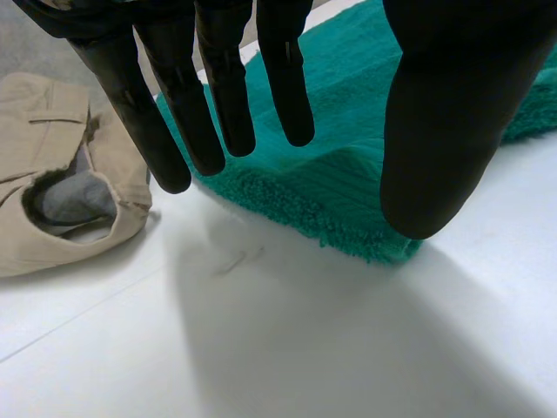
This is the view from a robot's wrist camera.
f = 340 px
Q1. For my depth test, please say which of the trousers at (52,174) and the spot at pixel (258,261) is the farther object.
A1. trousers at (52,174)

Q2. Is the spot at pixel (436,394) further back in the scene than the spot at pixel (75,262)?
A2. no

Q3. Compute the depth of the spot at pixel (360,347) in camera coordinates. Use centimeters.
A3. 11.8

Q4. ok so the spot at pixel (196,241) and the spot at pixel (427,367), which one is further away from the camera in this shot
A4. spot at pixel (196,241)

